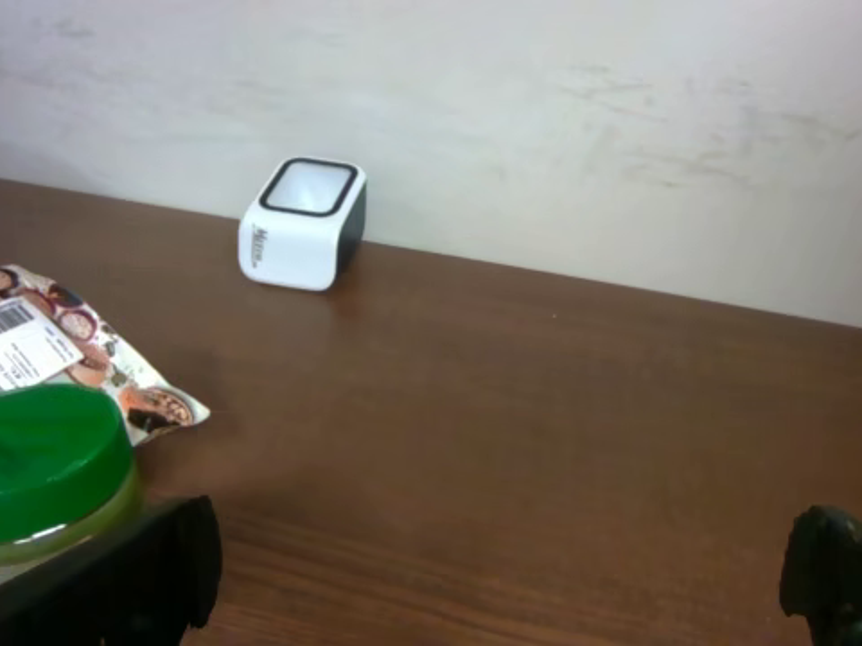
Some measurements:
Question: To get the ribbed green lid farther from the gripper, should someone slide it left or right in the camera image?
Answer: left

Question: Which way should I slide the crop box to centre the ribbed green lid, left or right?
Answer: left

